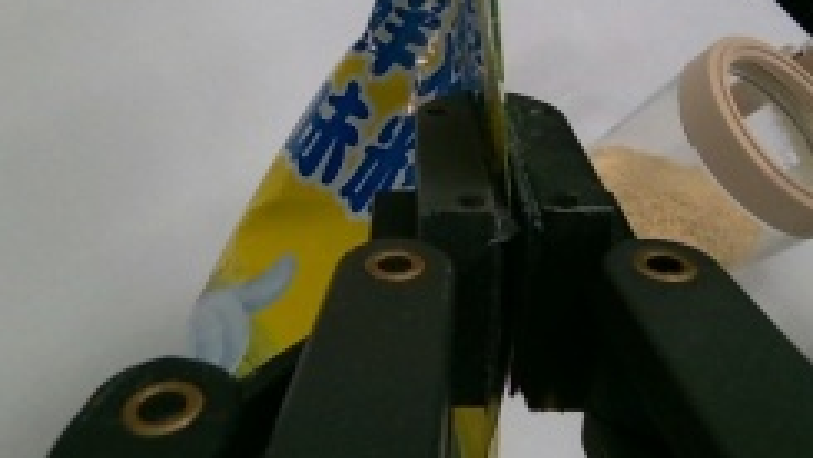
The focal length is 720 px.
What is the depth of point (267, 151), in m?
0.264
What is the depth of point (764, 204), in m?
0.244
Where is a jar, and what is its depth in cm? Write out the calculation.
Pixel: (731, 164)
Edges: (668, 83), (790, 240)
Size in pixels = √((790 - 668)² + (240 - 83)²) = 199 px
Physical size ≈ 7.0 cm
Depth = focal length · physical size / size in pixels = 720 · 7.0 / 199 = 25.3 cm
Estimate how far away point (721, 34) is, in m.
0.469
